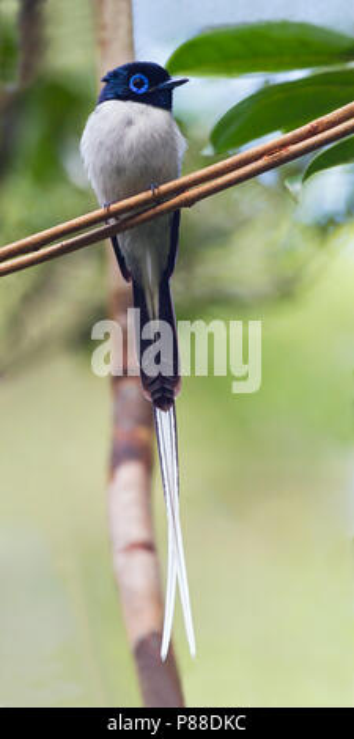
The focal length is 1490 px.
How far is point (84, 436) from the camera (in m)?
1.056
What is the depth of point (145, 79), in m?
0.735
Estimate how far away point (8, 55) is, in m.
0.954
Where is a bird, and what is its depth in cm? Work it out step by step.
Pixel: (147, 260)
Endpoints: (128, 66), (194, 651)
Apparent span = sqrt((194 - 128)**2 + (651 - 66)**2) = 589 px
Real span ~ 28.5 cm
Depth = focal length * real span / apparent span = 1490 * 28.5 / 589 = 72.1 cm
